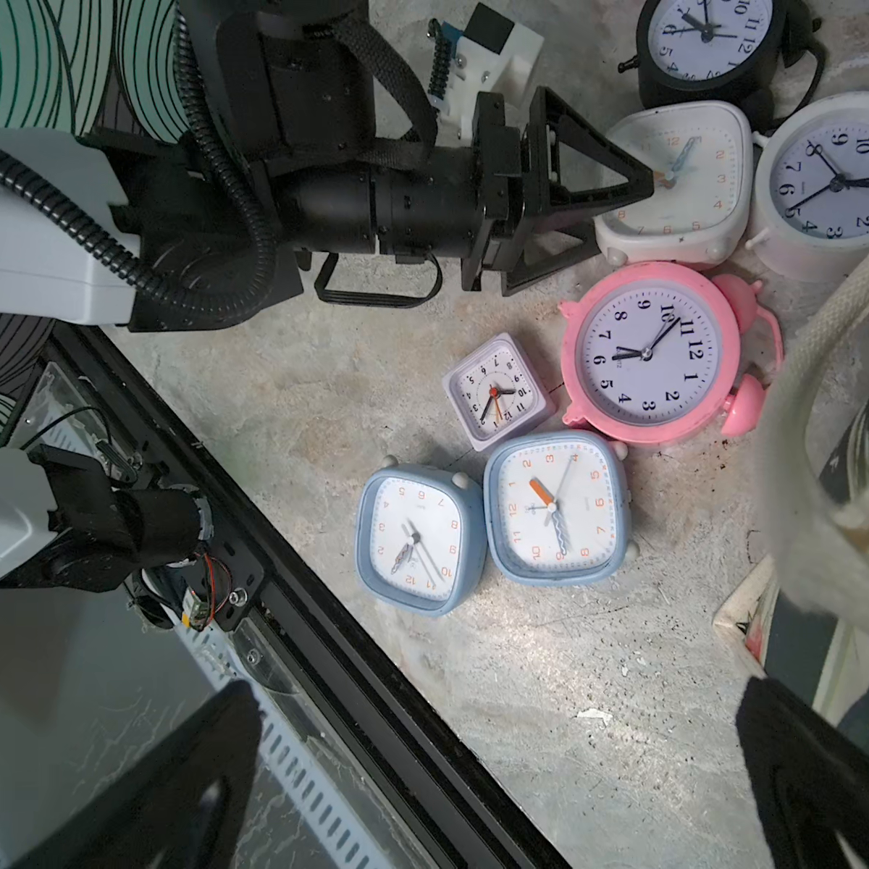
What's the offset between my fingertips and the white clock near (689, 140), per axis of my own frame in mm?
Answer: Move the gripper 123 millimetres right, 103 millimetres up and 293 millimetres forward.
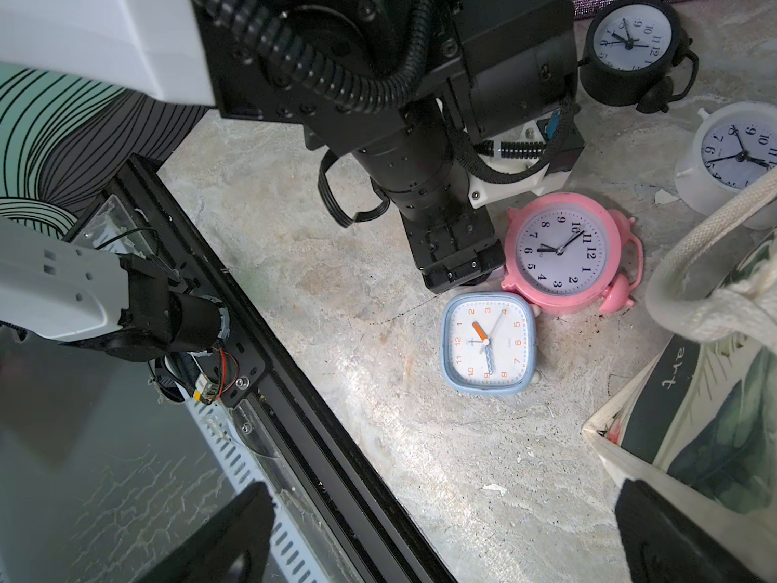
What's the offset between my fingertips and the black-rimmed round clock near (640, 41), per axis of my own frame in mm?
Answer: Move the gripper 197 millimetres right, 148 millimetres up and 360 millimetres forward.
